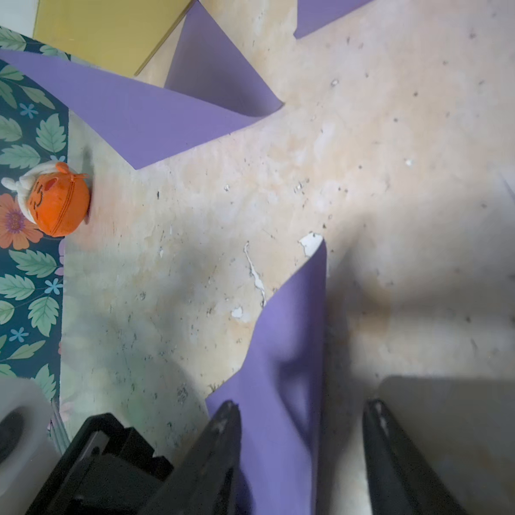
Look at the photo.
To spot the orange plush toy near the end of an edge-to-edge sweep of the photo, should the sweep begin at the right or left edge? right
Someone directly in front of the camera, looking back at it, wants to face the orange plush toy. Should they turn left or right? right
